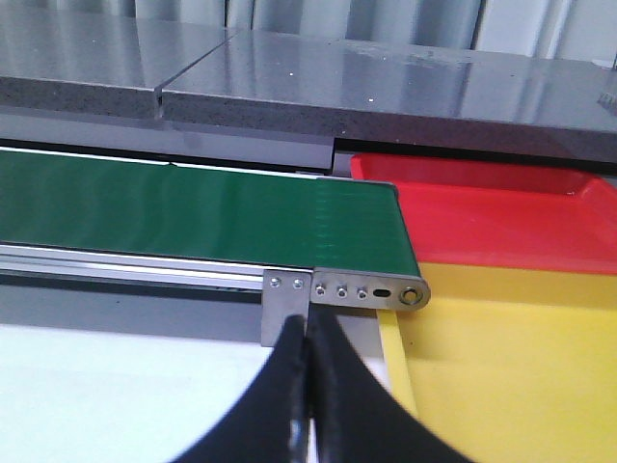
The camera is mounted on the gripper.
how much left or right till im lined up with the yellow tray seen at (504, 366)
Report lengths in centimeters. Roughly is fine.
14 to the right
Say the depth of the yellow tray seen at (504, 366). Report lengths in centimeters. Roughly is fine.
35
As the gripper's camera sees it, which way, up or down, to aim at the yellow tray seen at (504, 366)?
down
